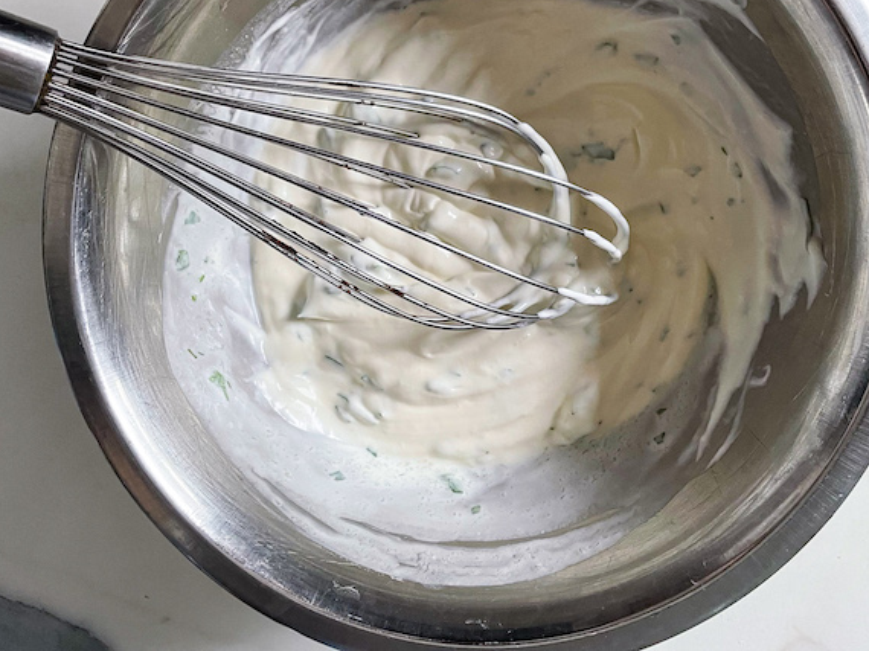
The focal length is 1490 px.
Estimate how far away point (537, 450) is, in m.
0.41
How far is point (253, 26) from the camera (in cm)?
39.5
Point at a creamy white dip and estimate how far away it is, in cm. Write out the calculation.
Pixel: (538, 388)
Edges: (301, 529), (740, 3)
Apparent size = sqrt((740 - 301)^2 + (529 - 3)^2) = 685 px
Actual size ≈ 18.9 cm
Distance = focal length * actual size / apparent size = 1490 * 18.9 / 685 = 41.1 cm
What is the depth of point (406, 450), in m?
0.41
